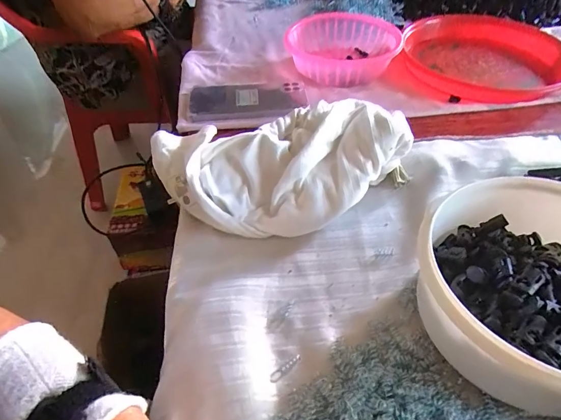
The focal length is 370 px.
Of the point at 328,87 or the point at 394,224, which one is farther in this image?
the point at 328,87

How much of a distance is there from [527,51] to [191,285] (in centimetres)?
60.8

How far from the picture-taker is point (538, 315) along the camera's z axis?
22.3 cm

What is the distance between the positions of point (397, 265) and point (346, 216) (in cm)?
7.3

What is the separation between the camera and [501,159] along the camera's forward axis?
0.393m

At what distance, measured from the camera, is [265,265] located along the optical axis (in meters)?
0.334

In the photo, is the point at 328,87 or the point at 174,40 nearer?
the point at 328,87

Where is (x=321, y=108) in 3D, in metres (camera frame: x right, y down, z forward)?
(0.045, -0.113, 0.409)

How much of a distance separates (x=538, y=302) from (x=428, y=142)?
24.8 centimetres

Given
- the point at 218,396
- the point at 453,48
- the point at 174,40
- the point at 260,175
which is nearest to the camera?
the point at 218,396

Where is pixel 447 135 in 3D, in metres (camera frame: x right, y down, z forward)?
(0.205, -0.092, 0.452)

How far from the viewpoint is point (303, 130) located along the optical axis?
1.297 feet

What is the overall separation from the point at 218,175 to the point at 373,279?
18.1 centimetres

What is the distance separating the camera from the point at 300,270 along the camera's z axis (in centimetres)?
33.4

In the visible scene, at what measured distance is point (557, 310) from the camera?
0.226 metres

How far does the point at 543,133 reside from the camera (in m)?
0.455

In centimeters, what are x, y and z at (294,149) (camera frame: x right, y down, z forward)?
(1.4, -6.3, 38.0)

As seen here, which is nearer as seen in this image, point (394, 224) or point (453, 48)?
point (394, 224)

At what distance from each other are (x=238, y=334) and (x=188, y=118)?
12.96 inches

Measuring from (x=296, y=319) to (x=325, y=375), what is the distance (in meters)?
0.050

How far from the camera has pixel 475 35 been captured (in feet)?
2.050

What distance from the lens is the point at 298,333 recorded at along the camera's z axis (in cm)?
29.2

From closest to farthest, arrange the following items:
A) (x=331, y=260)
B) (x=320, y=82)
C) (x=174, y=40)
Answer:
(x=331, y=260), (x=320, y=82), (x=174, y=40)
